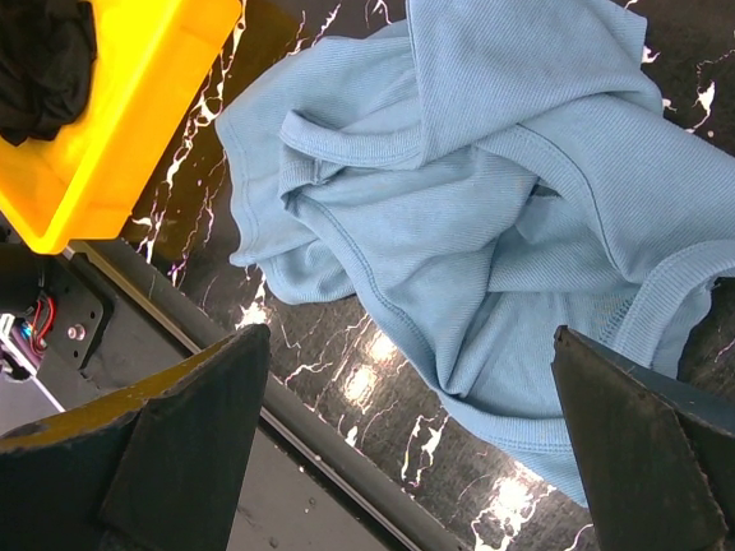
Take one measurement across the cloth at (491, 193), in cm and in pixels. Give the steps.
Real size ≈ 26.7 cm
Endpoints: (334, 38), (675, 374)
Size in pixels = √((675 - 334)² + (374 - 38)²) = 479 px
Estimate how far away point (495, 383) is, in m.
0.286
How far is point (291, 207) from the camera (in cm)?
33.1
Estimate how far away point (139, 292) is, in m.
0.415
